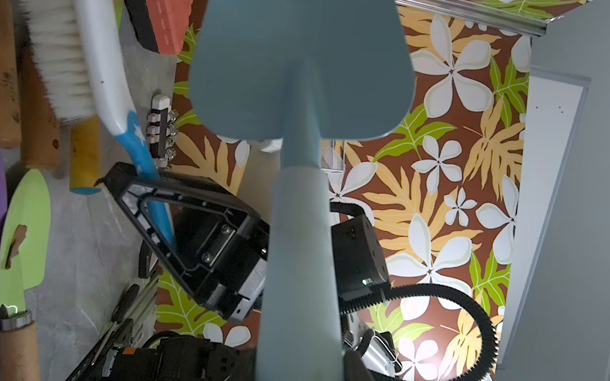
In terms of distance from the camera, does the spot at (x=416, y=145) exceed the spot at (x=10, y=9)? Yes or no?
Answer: Yes.
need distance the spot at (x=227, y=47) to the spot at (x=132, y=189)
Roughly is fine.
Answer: 109 mm.
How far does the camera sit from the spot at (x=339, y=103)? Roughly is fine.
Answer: 112 mm.
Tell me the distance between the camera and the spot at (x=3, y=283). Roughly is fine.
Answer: 231 mm.
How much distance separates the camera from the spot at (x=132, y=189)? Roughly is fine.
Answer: 180 mm.
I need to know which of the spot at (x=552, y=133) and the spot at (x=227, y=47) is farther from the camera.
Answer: The spot at (x=552, y=133).
